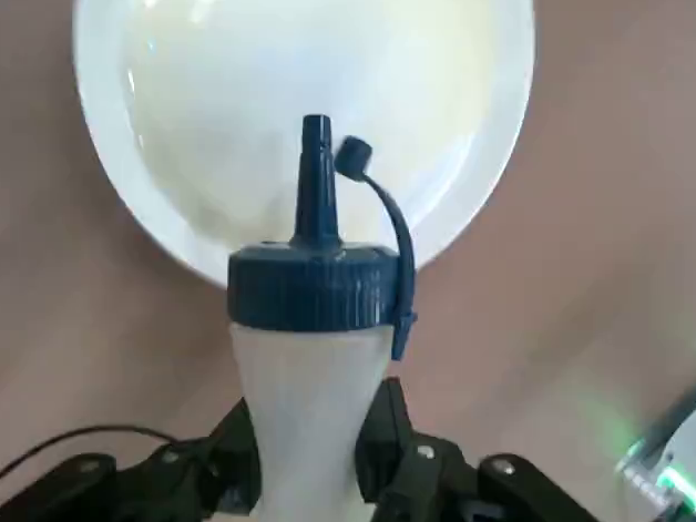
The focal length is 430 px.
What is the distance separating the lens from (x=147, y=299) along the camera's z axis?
0.200 meters

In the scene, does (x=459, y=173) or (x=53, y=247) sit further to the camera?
(x=459, y=173)

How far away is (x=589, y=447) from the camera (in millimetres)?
443

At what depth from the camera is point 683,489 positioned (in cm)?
47.6

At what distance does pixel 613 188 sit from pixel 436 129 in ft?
0.489

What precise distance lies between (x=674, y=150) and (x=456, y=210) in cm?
18.0

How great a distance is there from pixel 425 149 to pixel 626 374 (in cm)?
33.5

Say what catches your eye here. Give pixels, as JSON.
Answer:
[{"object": "transparent sauce bottle", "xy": [307, 392]}]

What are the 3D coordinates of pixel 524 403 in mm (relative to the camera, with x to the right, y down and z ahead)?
(149, 121, 358)

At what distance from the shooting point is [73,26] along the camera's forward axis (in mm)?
136

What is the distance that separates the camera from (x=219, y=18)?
0.156m

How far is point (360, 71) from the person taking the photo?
0.184 metres

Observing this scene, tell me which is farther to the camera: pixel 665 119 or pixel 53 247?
pixel 665 119

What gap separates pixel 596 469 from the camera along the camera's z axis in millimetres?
477

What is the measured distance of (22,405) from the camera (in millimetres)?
202

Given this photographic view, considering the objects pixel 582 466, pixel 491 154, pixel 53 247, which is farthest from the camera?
pixel 582 466

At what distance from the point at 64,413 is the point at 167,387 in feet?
0.160

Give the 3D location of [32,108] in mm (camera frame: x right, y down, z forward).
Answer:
(-112, -55, 153)
